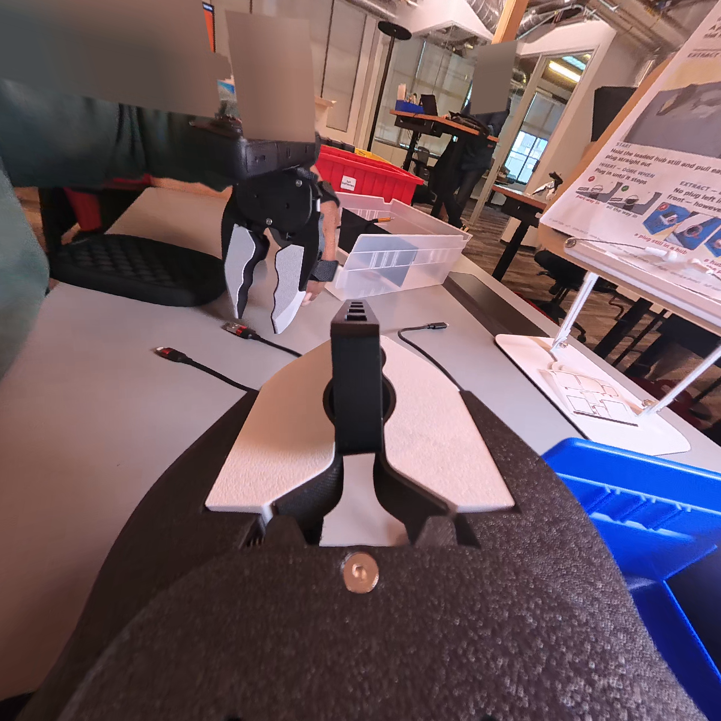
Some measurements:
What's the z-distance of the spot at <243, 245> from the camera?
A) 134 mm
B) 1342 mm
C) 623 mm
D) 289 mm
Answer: D)
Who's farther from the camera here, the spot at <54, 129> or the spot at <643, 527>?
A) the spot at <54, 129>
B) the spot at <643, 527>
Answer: A)
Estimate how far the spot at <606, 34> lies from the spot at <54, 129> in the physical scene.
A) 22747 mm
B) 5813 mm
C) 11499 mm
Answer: B)
